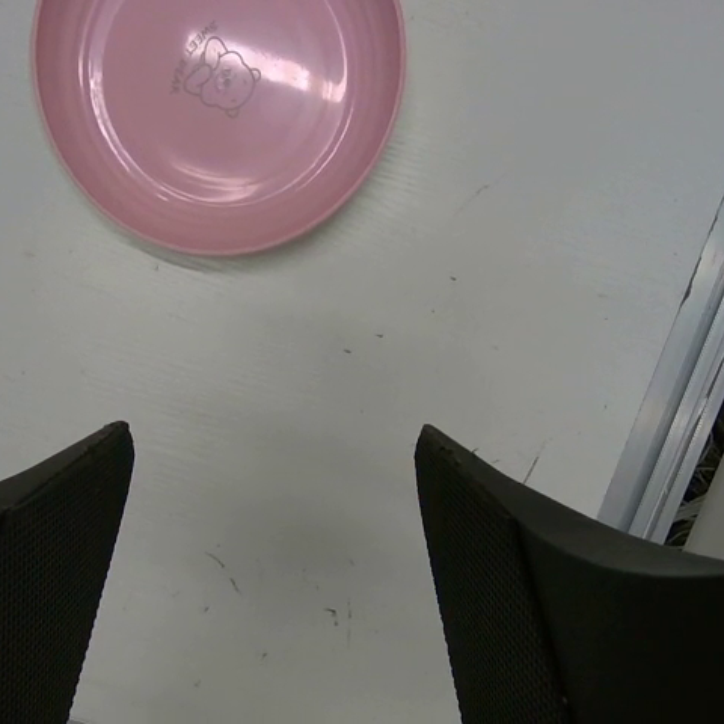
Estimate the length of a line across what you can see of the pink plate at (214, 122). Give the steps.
Real size ≈ 19.4 cm
Edge pixels: (47, 128), (392, 128)
Size in the image = 392 − 47 = 345 px
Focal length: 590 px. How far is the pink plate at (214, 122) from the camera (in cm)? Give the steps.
Distance from the camera = focal length × real size ÷ size in the image = 590 × 19.4 ÷ 345 = 33.2 cm
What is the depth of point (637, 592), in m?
0.053
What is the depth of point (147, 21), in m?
0.335
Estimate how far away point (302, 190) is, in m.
0.351
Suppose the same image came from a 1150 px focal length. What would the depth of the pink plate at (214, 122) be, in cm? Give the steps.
Distance from the camera = focal length × real size ÷ size in the image = 1150 × 19.4 ÷ 345 = 64.7 cm
